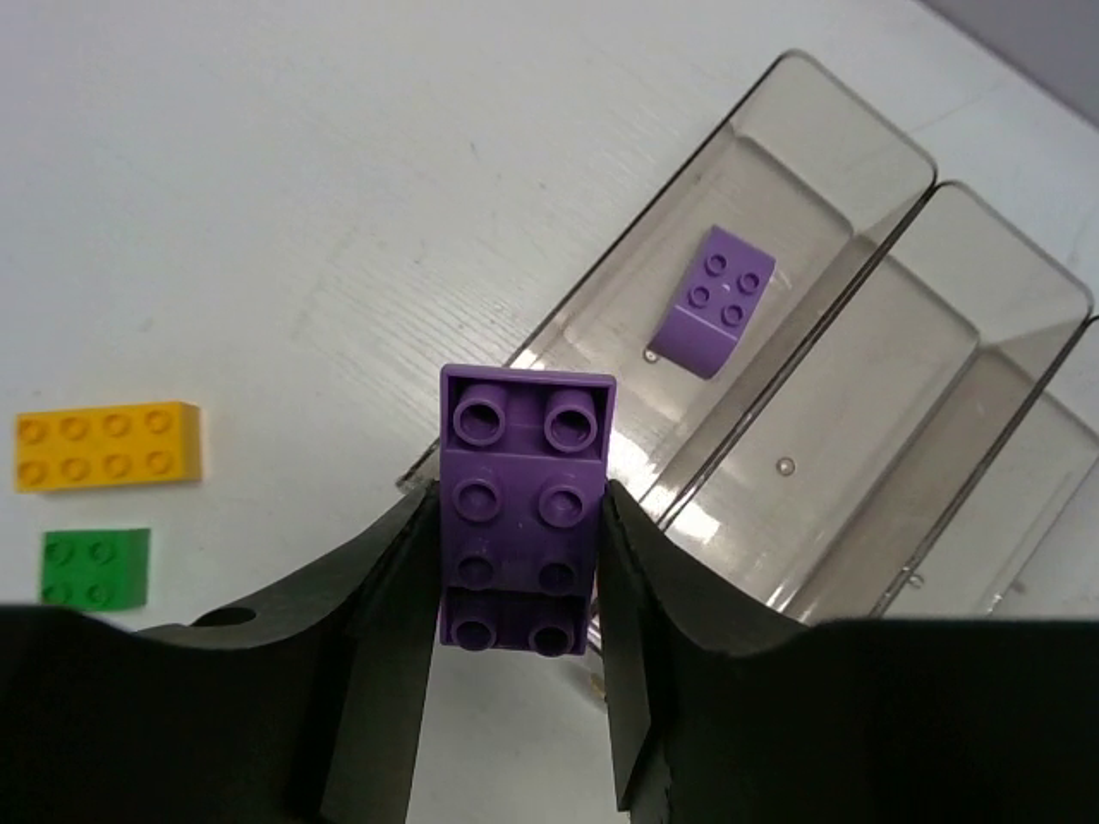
[request] To bring the purple lego located at column 718, row 292 into the middle of the view after focusing on the green brick located at column 93, row 570, should I tell the operator to pan right or left?
[reply] Right
[request] Would tapping the green brick located at column 93, row 570 from the left move it closer to the middle of the image?
[reply] Yes
[request] If the photo were rotated 180 degrees, which side of the studs-up brick located at column 146, row 442 would the purple lego located at column 718, row 292 be on, left or right?
[reply] Left
